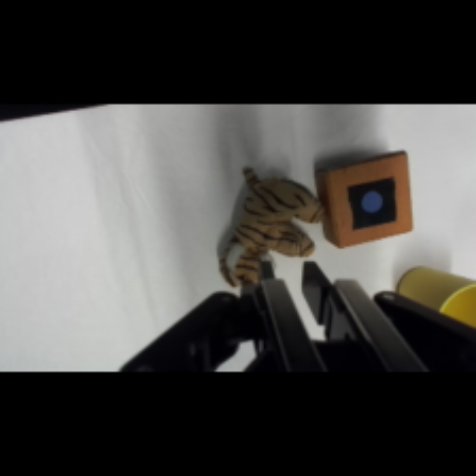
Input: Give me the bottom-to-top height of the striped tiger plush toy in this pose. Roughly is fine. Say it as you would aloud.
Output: Six centimetres
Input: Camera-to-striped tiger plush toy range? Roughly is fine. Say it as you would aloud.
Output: Twenty-seven centimetres
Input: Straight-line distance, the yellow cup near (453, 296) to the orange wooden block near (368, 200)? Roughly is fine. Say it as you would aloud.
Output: Thirteen centimetres
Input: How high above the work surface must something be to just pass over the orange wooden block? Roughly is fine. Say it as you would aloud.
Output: Four centimetres
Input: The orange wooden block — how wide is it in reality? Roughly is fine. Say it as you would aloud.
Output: Nine centimetres
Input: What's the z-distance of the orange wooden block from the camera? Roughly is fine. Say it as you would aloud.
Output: Twenty-eight centimetres
